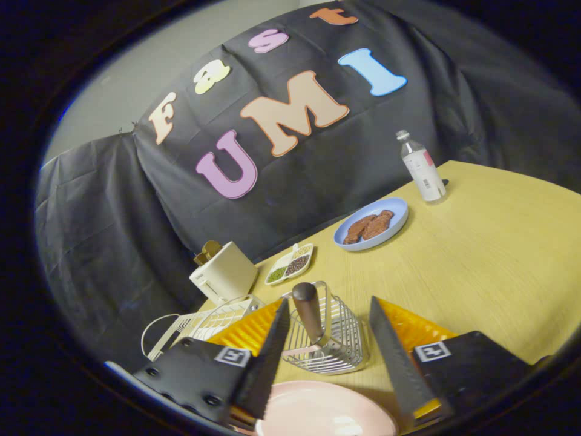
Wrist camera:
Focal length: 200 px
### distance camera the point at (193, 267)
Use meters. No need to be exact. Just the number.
0.96

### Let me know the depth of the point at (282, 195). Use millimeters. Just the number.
797

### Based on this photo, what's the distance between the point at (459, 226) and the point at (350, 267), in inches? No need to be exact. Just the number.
9

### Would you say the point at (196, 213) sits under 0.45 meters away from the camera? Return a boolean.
false

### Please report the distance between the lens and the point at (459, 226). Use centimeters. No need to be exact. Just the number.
24

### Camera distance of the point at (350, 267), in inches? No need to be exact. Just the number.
14

